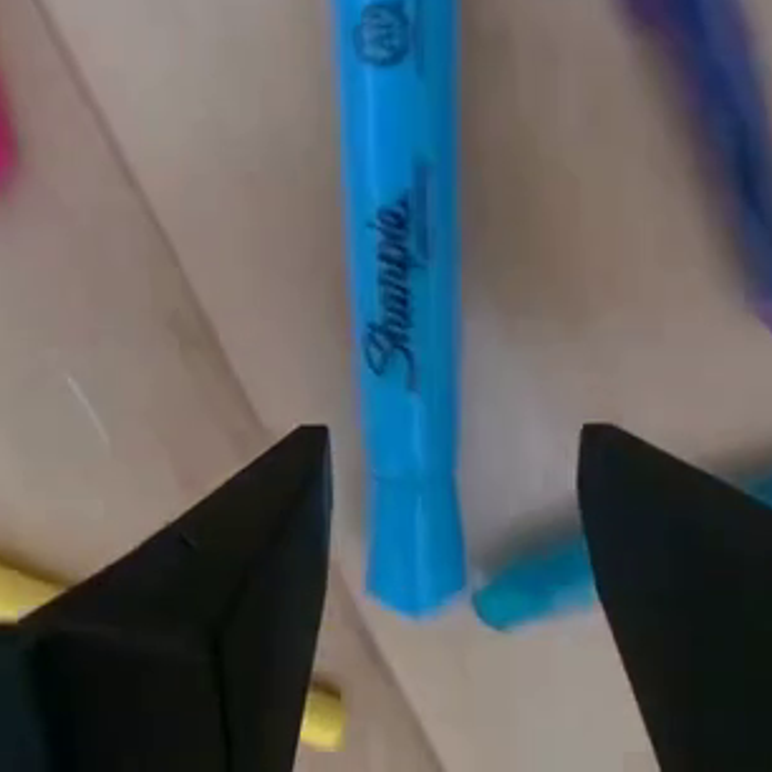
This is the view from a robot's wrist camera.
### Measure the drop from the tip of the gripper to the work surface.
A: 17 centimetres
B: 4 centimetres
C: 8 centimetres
B

